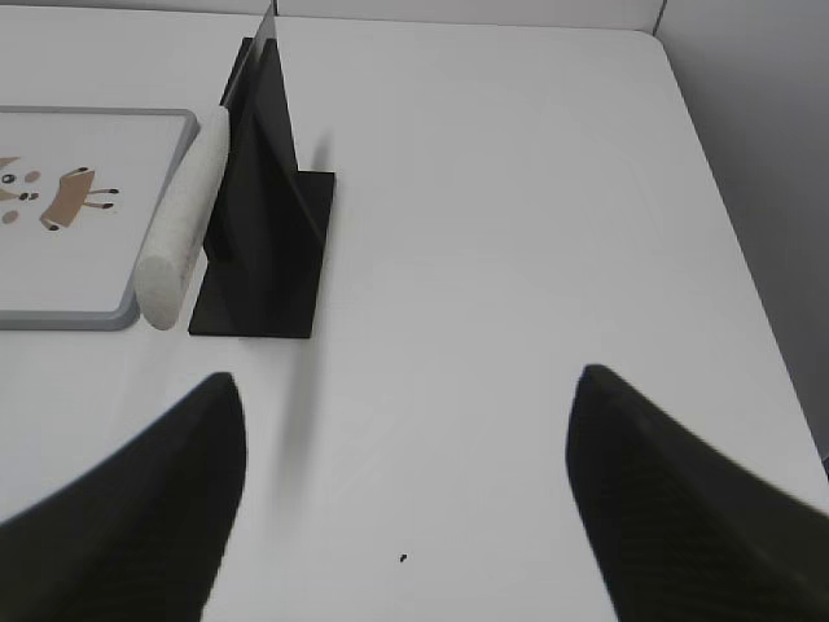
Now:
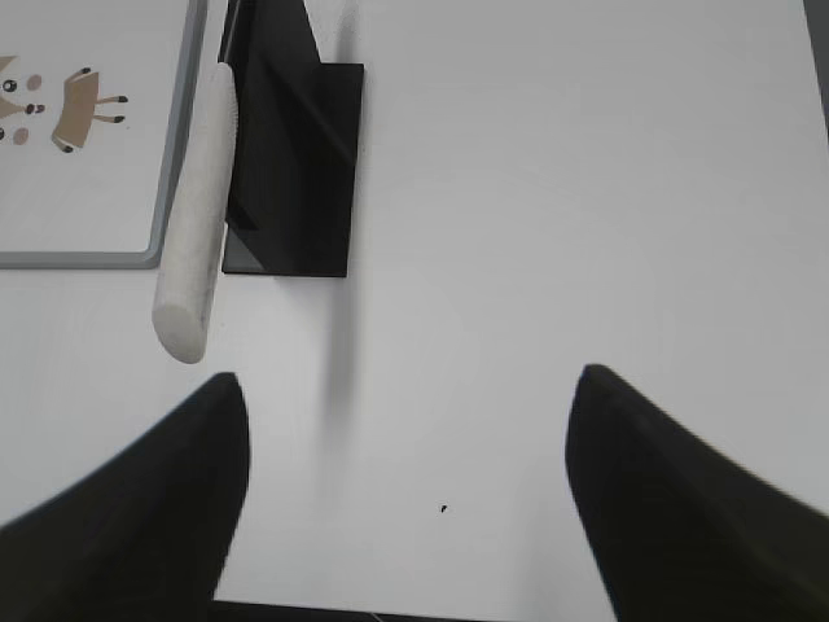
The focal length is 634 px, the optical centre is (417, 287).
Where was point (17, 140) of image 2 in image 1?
[6, 220]
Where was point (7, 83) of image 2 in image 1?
[6, 177]
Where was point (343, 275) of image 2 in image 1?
[308, 337]
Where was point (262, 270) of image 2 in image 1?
[229, 329]
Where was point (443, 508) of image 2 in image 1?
[403, 558]
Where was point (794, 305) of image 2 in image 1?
[733, 365]
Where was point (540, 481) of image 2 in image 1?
[507, 530]
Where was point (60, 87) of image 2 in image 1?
[56, 181]
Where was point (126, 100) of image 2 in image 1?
[116, 192]
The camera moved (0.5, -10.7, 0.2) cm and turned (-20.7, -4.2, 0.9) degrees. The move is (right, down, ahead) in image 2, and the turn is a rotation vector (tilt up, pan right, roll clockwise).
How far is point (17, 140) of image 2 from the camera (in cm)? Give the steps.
Same point in image 1: (6, 220)
Lens distortion: small
Without the rotation = (6, 220) rotated by (20.7, 4.2, -0.9) degrees = (27, -16)
Parallax in y = -16 − 140 = -156 px
Pixels from centre = -16 − 287 = -303 px
Depth = (focal length × move down − pixels from centre × move ahead) / parallax = (634 × (-10.7) − (-303) × 0.2) / (-156) = (-6783.8 − (-60.6)) / (-156) = -6723.2 / (-156) = 43.1 cm
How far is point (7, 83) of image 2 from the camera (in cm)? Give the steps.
Same point in image 1: (6, 177)
Lens distortion: small
Without the rotation = (6, 177) rotated by (20.7, 4.2, -0.9) degrees = (16, -68)
Parallax in y = -68 − 83 = -151 px
Pixels from centre = -68 − 287 = -355 px
Depth = (focal length × move down − pixels from centre × move ahead) / parallax = (634 × (-10.7) − (-355) × 0.2) / (-151) = (-6783.8 − (-71)) / (-151) = -6712.8 / (-151) = 44.5 cm
